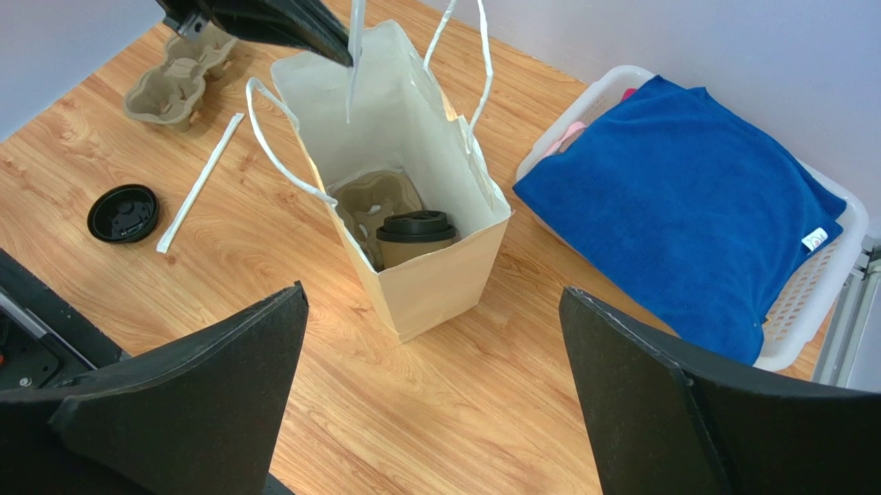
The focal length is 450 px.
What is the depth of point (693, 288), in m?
0.449
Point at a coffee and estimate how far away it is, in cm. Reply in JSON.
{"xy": [416, 229], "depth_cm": 47.1}
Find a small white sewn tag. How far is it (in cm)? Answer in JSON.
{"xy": [818, 239], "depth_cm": 50.0}
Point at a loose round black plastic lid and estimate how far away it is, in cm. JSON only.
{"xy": [122, 214], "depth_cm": 60.0}
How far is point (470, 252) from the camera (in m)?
0.349
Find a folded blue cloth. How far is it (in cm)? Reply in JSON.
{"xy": [703, 196], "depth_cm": 49.1}
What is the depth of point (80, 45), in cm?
69.1
